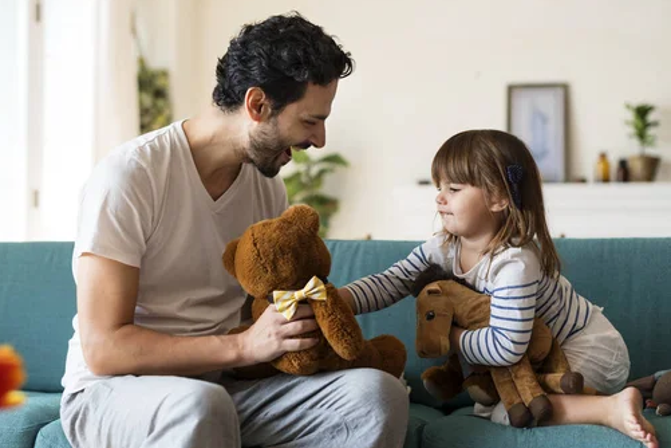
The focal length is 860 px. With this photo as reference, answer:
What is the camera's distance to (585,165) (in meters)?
6.60

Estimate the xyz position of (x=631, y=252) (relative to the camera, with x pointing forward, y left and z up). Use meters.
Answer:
(2.17, -0.74, -0.07)

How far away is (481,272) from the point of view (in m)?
1.87

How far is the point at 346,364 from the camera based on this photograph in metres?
1.67

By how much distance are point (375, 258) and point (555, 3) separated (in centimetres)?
498

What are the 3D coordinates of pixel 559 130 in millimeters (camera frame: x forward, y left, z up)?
(6564, -1684, 701)

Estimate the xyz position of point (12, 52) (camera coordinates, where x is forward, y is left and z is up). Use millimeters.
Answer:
(4921, 1851, 979)

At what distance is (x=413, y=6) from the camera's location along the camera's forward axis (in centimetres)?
690

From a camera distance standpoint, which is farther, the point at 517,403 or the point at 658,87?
the point at 658,87

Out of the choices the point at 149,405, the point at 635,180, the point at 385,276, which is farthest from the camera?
the point at 635,180

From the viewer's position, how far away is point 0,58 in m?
4.80

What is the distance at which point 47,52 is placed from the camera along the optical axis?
5.34 meters

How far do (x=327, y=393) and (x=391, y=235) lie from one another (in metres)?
5.36

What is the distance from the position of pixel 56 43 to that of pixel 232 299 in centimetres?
413

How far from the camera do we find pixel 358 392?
5.07 ft

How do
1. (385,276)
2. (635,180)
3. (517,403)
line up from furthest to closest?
(635,180)
(385,276)
(517,403)

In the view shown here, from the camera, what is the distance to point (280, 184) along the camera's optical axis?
2.05m

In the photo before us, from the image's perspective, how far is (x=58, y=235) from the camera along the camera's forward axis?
18.0 ft

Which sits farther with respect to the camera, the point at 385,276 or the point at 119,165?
the point at 385,276

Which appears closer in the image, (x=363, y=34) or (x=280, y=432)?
(x=280, y=432)

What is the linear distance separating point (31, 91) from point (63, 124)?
1.63 feet

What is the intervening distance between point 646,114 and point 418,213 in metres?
1.77

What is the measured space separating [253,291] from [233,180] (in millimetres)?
335
